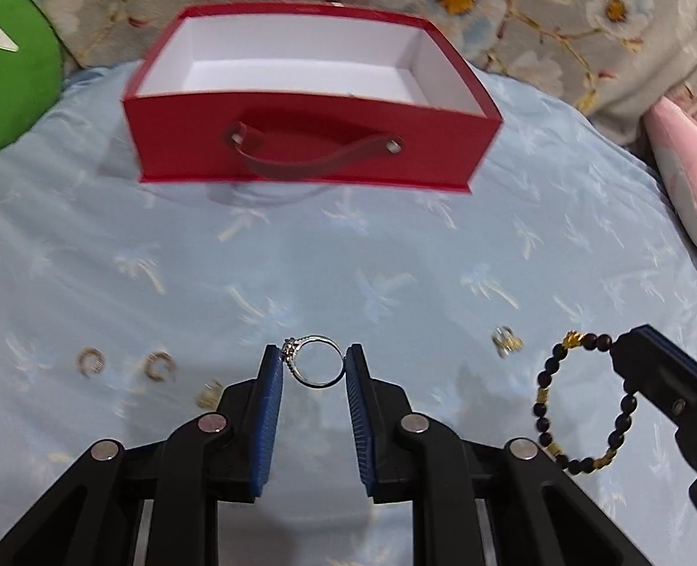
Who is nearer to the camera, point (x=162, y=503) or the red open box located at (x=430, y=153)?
Point (x=162, y=503).
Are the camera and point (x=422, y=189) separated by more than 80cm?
No
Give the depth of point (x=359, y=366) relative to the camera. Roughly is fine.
11cm, roughly.
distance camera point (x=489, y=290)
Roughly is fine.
Roughly 28cm from the viewpoint.
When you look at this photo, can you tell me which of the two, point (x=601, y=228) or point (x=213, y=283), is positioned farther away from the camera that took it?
Point (x=601, y=228) is deeper.
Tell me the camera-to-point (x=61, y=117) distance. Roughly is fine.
Depth: 31cm.
